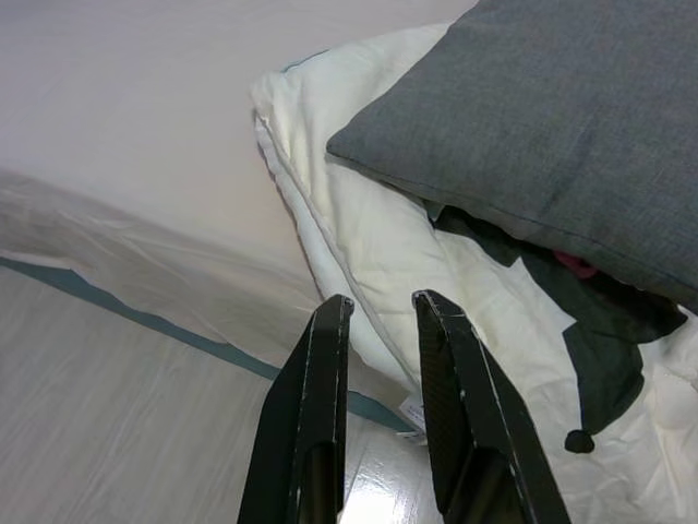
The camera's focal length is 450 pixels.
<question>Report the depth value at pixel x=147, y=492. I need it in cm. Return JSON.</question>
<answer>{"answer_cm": 69.9}</answer>
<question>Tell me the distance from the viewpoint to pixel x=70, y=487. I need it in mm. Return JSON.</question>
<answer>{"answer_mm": 707}</answer>
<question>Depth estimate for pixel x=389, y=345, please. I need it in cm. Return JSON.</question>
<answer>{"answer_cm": 31.4}</answer>
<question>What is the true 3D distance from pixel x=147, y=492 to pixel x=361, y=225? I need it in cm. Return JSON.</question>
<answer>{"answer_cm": 63.7}</answer>
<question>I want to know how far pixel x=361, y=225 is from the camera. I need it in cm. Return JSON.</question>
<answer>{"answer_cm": 32.4}</answer>
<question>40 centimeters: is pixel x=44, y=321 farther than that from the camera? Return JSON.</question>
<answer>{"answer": true}</answer>
